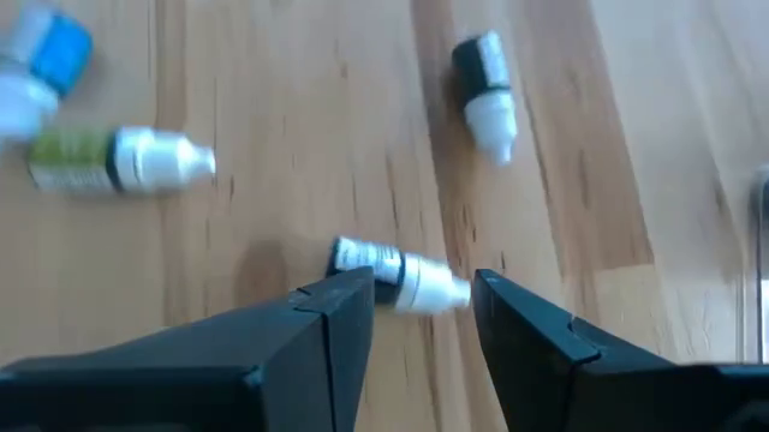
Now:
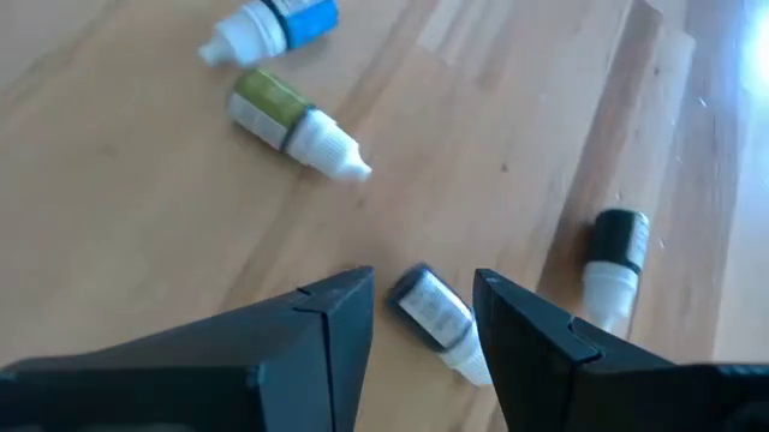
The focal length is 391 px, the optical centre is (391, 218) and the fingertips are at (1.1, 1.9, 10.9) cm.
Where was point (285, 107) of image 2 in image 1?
[88, 148]
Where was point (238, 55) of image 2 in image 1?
[15, 132]
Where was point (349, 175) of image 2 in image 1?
[198, 173]
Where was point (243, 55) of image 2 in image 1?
[20, 129]
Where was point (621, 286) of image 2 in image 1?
[500, 111]
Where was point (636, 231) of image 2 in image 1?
[486, 52]
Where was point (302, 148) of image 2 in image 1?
[134, 179]
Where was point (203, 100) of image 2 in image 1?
[14, 186]
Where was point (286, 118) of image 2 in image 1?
[97, 157]
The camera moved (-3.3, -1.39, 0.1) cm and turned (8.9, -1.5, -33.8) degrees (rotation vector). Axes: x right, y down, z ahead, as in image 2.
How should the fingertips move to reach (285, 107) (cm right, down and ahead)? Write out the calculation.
Match in image 1: (88, 148)
Lens distortion: small
Without the rotation = (88, 148) rotated by (-8.9, 1.5, 33.8) degrees = (184, 64)
Disparity in x = 184 - 285 = -101 px
Pixels from centre = 184 - 391 = -207 px
Depth = (focal length * move right - pixels from centre * move ahead) / disparity = (391 * (-3.3) - (-207) * 0.1) / (-101) = (-1290.3 - (-20.7)) / (-101) = -1269.6 / (-101) = 12.6 cm
Right of the camera = (x - centre x) * depth / focal length = (285 - 391) * 12.6 / 391 = -3.4 cm
Down from the camera = (y - centre y) * depth / focal length = (107 - 218) * 12.6 / 391 = -3.6 cm
From the fingertips = (right, down, depth) - fingertips = (-3.4, -3.6, 12.6) - (1.1, 1.9, 10.9) = (-4.5, -5.5, 1.7) cm
Would closing now pinch that exact spot? no
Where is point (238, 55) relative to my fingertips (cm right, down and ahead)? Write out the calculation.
Match in image 1: (15, 132)
Lens distortion: small
Without the rotation = (15, 132) rotated by (-8.9, 1.5, 33.8) degrees = (140, 17)
Disparity in x = 140 - 238 = -98 px
Pixels from centre = 140 - 391 = -251 px
Depth = (focal length * move right - pixels from centre * move ahead) / disparity = (391 * (-3.3) - (-251) * 0.1) / (-98) = (-1290.3 - (-25.1)) / (-98) = -1265.2 / (-98) = 12.9 cm
Right of the camera = (x - centre x) * depth / focal length = (238 - 391) * 12.9 / 391 = -5.0 cm
Down from the camera = (y - centre y) * depth / focal length = (55 - 218) * 12.9 / 391 = -5.4 cm
From the fingertips = (right, down, depth) - fingertips = (-5.0, -5.4, 12.9) - (1.1, 1.9, 10.9) = (-6.1, -7.3, 2.0) cm
Would closing now pinch that exact spot? no
